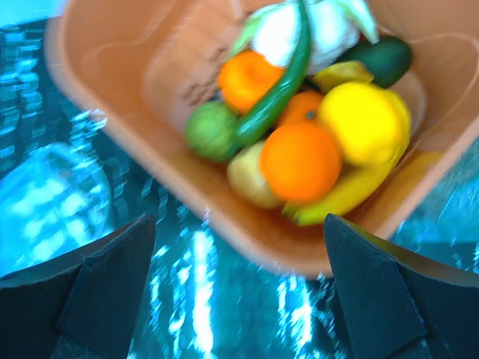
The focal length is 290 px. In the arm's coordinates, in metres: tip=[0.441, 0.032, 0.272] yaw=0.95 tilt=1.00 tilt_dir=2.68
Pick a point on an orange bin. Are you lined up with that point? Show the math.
Orange bin: pixel (112, 67)
Going straight down, the gripper lands at: (281, 217)
Offset right in the image ≈ -0.203 m
Offset up in the image ≈ 0.189 m
Image right, in the arm's axes = (cos(yaw), sin(yaw)) = (cos(0.95), sin(0.95)) = (0.582, 0.813)
Image up, in the arm's axes = (-sin(yaw), cos(yaw)) = (-0.813, 0.582)
Move = offset right × image right + offset up × image up = -0.203 × (0.582, 0.813) + 0.189 × (-0.813, 0.582) = (-0.272, -0.055) m
Target = tip + move = (0.441, 0.032) + (-0.272, -0.055) = (0.169, -0.023) m
Length of the move = √((-0.272)² + (-0.055)²) = 0.278 m
Lined up (within 0.02 m)? 0.278 ≥ 0.02, so no
